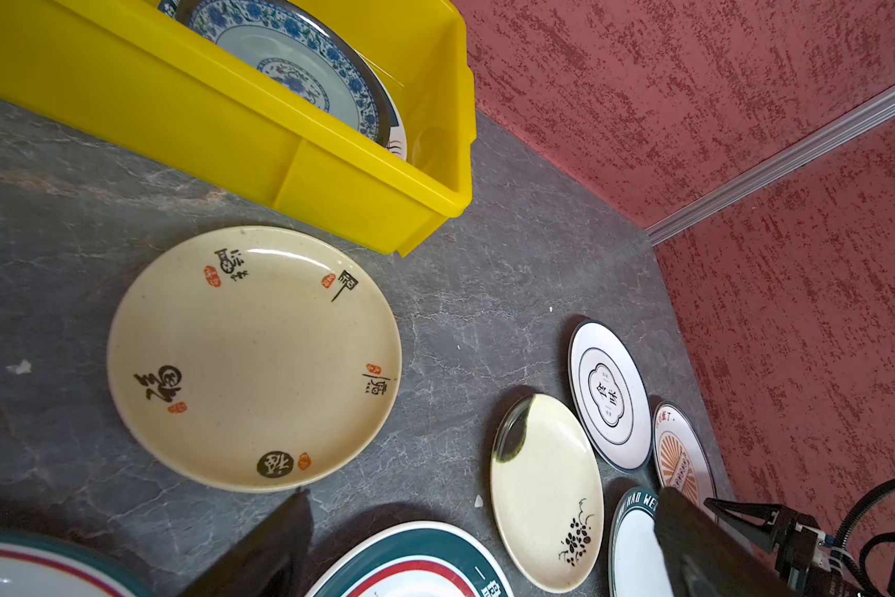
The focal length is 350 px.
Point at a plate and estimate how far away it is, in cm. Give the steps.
Location: (254, 344)
Endpoints: (254, 226), (254, 491)
Size in the image = 491 - 226 = 265 px
True size ≈ 14.6 cm
Depth = focal length × true size / size in the image = 350 × 14.6 / 265 = 19.3 cm
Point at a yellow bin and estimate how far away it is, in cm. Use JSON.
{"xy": [98, 63], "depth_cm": 16.2}
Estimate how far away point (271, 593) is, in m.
0.080
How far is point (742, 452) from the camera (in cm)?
69.8
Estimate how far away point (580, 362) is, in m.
0.443
